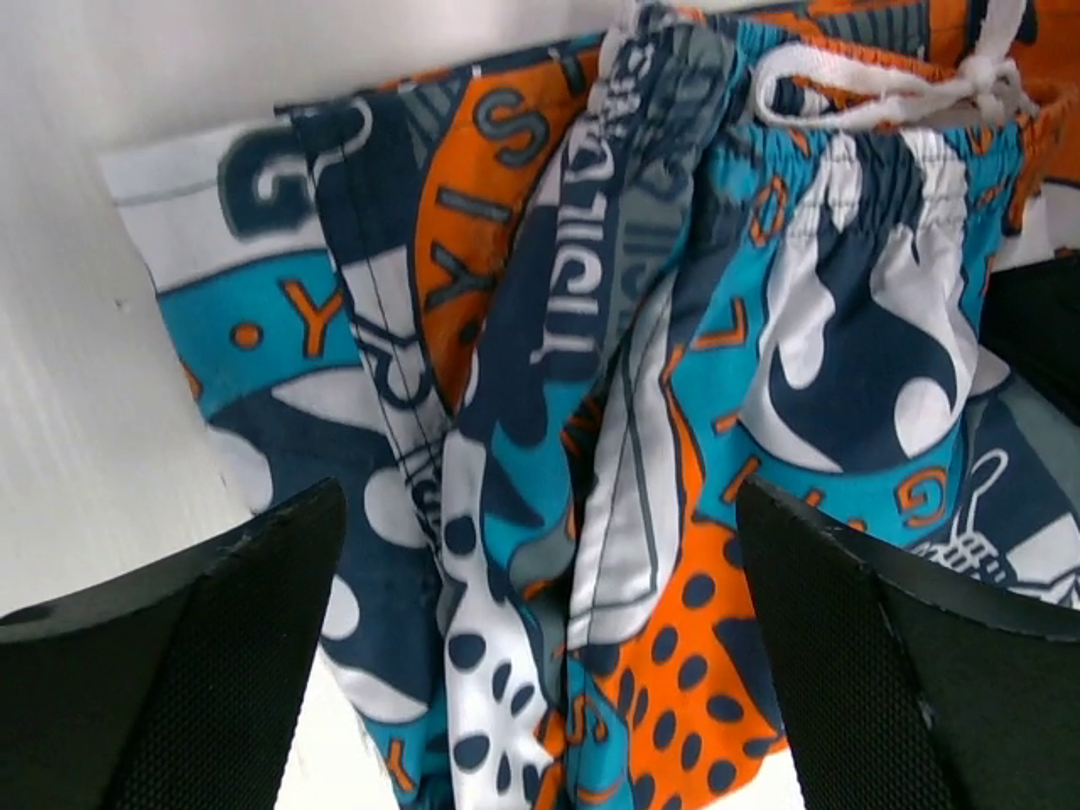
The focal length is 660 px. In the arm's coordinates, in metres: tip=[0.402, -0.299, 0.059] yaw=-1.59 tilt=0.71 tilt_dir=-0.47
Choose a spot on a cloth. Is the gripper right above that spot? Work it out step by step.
Cloth: at (545, 547)
Spot straight below the gripper: (525, 470)
Offset right in the image ≈ 0.006 m
Offset up in the image ≈ -0.023 m
Image right, in the arm's axes = (cos(yaw), sin(yaw)) = (cos(-1.59), sin(-1.59)) = (-0.019, -1.000)
Image up, in the arm's axes = (-sin(yaw), cos(yaw)) = (1.000, -0.019)
Move = offset right × image right + offset up × image up = 0.006 × (-0.019, -1.000) + (-0.023) × (1.000, -0.019) = (-0.023, -0.006) m
New position = tip + move = (0.402, -0.299) + (-0.023, -0.006) = (0.379, -0.305) m
Distance to move = √((-0.023)² + (-0.006)²) = 0.024 m
Lined up (within 0.02 m)? 0.024 ≥ 0.02, so no
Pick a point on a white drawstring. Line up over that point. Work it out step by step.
White drawstring: at (988, 76)
Spot straight below the gripper: (525, 470)
Offset right in the image ≈ 0.162 m
Offset up in the image ≈ 0.104 m
Image right, in the arm's axes = (cos(yaw), sin(yaw)) = (cos(-1.59), sin(-1.59)) = (-0.019, -1.000)
Image up, in the arm's axes = (-sin(yaw), cos(yaw)) = (1.000, -0.019)
Move = offset right × image right + offset up × image up = 0.162 × (-0.019, -1.000) + 0.104 × (1.000, -0.019) = (0.101, -0.164) m
New position = tip + move = (0.402, -0.299) + (0.101, -0.164) = (0.503, -0.463) m
Distance to move = √(0.101² + (-0.164)²) = 0.193 m
Already lined up (within 0.02 m)? 0.193 ≥ 0.02, so no
